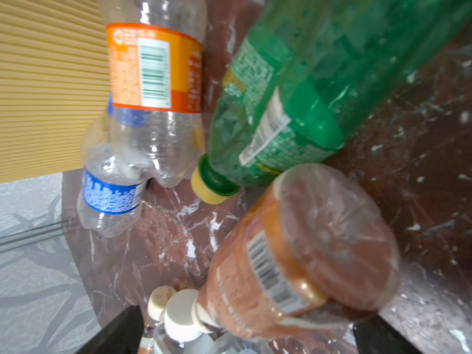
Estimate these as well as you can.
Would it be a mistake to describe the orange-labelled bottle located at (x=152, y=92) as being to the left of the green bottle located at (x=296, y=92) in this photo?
No.
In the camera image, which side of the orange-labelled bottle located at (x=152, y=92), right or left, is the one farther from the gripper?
Left.
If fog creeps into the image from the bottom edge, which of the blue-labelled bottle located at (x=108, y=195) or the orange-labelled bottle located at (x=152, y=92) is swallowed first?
The blue-labelled bottle.
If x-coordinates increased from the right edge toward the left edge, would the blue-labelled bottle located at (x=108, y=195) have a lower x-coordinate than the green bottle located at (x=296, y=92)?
No.
